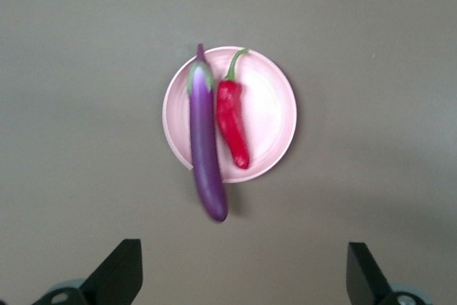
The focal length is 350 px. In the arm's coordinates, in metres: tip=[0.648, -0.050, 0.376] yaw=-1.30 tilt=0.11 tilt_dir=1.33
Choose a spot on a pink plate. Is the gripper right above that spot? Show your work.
Pink plate: pixel (269, 103)
Spot straight below the gripper: (283, 161)
Gap right in the picture ~ -0.020 m
Gap up in the picture ~ 0.090 m
Picture right, in the arm's axes = (cos(yaw), sin(yaw)) = (cos(-1.30), sin(-1.30)) = (0.267, -0.964)
Picture up, in the arm's axes = (-sin(yaw), cos(yaw)) = (0.964, 0.267)
Move = gap right * picture right + gap up * picture up = -0.020 * (0.267, -0.964) + 0.090 * (0.964, 0.267) = (0.081, 0.043) m
New position = tip + move = (0.648, -0.050) + (0.081, 0.043) = (0.729, -0.007) m
Distance to move = sqrt(0.081**2 + 0.043**2) = 0.092 m
Lined up (within 0.02 m)? 0.092 >= 0.02, so no
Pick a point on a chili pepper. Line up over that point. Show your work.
Chili pepper: pixel (229, 95)
Spot straight below the gripper: (283, 161)
Gap right in the picture ~ -0.073 m
Gap up in the picture ~ 0.100 m
Picture right, in the arm's axes = (cos(yaw), sin(yaw)) = (cos(-1.30), sin(-1.30)) = (0.267, -0.964)
Picture up, in the arm's axes = (-sin(yaw), cos(yaw)) = (0.964, 0.267)
Move = gap right * picture right + gap up * picture up = -0.073 * (0.267, -0.964) + 0.100 * (0.964, 0.267) = (0.077, 0.097) m
New position = tip + move = (0.648, -0.050) + (0.077, 0.097) = (0.725, 0.047) m
Distance to move = sqrt(0.077**2 + 0.097**2) = 0.124 m
Lined up already (within 0.02 m)? 0.124 >= 0.02, so no
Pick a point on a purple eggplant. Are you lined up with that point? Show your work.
Purple eggplant: pixel (201, 80)
Spot straight below the gripper: (283, 161)
Gap right in the picture ~ -0.110 m
Gap up in the picture ~ 0.121 m
Picture right, in the arm's axes = (cos(yaw), sin(yaw)) = (cos(-1.30), sin(-1.30)) = (0.267, -0.964)
Picture up, in the arm's axes = (-sin(yaw), cos(yaw)) = (0.964, 0.267)
Move = gap right * picture right + gap up * picture up = -0.110 * (0.267, -0.964) + 0.121 * (0.964, 0.267) = (0.087, 0.138) m
New position = tip + move = (0.648, -0.050) + (0.087, 0.138) = (0.735, 0.088) m
Distance to move = sqrt(0.087**2 + 0.138**2) = 0.163 m
Lined up (within 0.02 m)? 0.163 >= 0.02, so no
